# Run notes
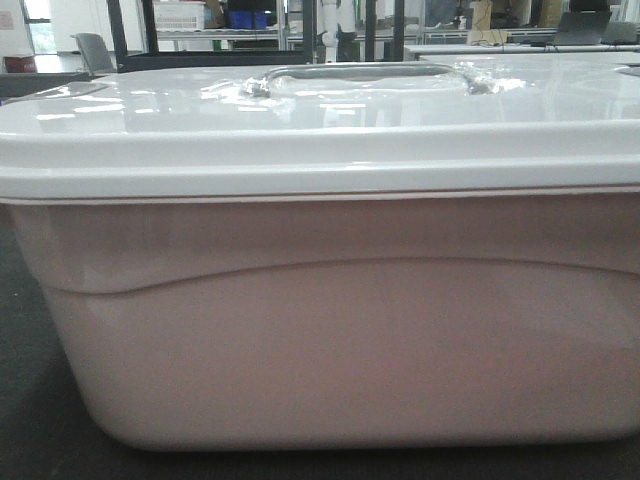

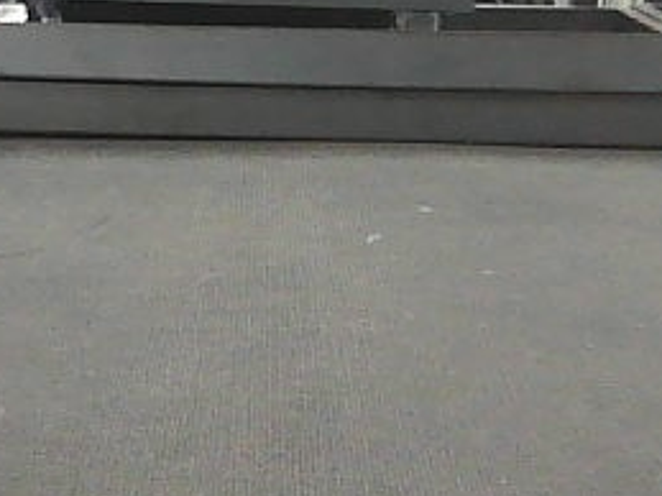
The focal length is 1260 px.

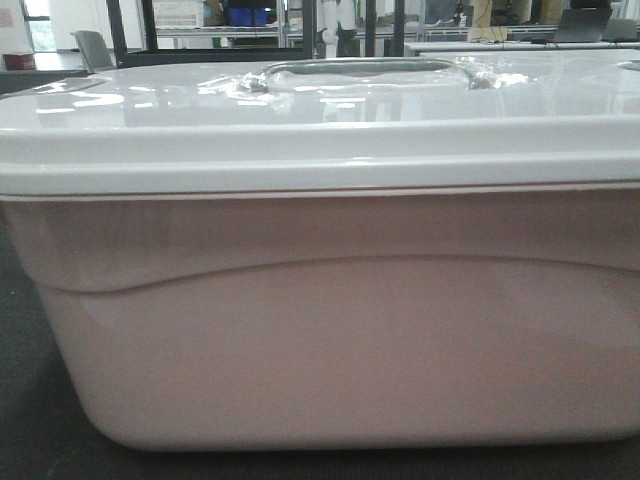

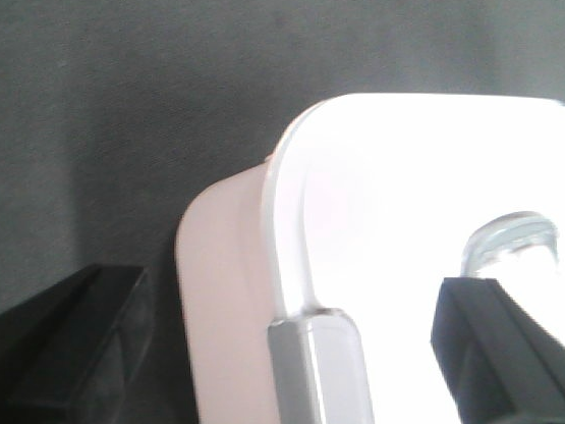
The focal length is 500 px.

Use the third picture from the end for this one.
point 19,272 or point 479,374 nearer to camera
point 479,374
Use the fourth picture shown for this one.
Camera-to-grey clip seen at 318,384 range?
180mm
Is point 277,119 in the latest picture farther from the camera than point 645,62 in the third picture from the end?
no
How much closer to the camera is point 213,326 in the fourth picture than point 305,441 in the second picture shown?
213mm
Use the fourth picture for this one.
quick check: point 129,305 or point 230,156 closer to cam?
point 129,305
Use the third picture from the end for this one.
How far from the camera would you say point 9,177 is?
834mm
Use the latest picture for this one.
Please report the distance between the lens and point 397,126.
223mm
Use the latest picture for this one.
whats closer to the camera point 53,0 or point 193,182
point 53,0
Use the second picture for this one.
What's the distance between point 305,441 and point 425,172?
423mm
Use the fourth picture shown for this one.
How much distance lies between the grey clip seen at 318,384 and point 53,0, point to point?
263mm
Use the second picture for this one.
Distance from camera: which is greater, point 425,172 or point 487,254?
point 425,172
